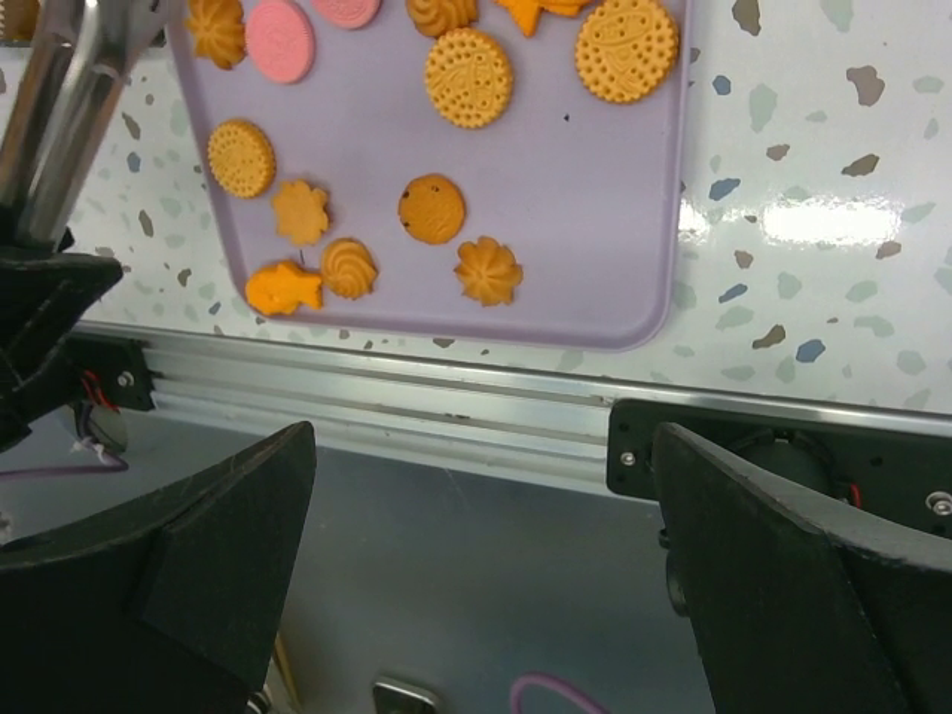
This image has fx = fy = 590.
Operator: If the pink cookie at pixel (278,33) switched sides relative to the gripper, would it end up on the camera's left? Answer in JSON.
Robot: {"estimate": "no"}
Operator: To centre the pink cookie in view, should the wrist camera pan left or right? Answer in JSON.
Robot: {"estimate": "left"}
